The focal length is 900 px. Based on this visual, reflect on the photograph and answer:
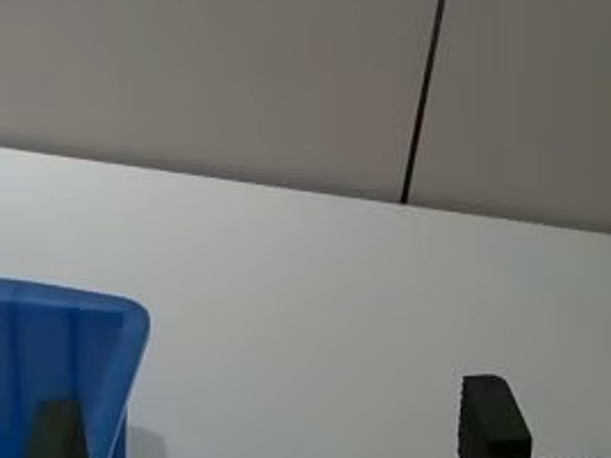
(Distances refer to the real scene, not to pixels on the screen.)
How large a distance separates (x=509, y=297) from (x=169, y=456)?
0.219 m

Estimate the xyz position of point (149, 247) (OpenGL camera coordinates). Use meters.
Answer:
(-0.089, -0.010, -0.507)

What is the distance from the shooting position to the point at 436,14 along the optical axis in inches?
20.95

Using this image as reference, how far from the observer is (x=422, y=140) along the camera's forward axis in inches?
22.48

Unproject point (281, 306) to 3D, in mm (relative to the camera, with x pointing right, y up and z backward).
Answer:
(-13, -40, -475)

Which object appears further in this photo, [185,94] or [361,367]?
[185,94]

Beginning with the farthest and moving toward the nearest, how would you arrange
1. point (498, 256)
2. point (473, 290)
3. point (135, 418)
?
point (498, 256), point (473, 290), point (135, 418)

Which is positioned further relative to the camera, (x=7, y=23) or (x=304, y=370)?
(x=7, y=23)

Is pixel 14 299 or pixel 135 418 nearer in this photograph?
pixel 14 299

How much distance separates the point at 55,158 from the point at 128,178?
2.19 inches

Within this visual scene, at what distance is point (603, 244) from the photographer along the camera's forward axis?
56.2 cm

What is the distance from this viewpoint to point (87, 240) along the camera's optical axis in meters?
0.506

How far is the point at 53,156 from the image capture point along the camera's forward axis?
1.936ft

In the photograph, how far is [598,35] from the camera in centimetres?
52.6

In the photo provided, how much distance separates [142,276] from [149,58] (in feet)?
0.508

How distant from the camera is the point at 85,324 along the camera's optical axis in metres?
0.339

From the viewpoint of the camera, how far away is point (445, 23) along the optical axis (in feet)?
1.744

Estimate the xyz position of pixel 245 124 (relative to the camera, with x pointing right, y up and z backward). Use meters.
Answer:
(-0.039, 0.068, -0.577)

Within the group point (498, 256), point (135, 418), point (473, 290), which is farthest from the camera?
point (498, 256)

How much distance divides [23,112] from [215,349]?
247 millimetres

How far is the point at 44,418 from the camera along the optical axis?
15.8cm

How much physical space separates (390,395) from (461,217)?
0.184 meters

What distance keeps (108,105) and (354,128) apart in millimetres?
161
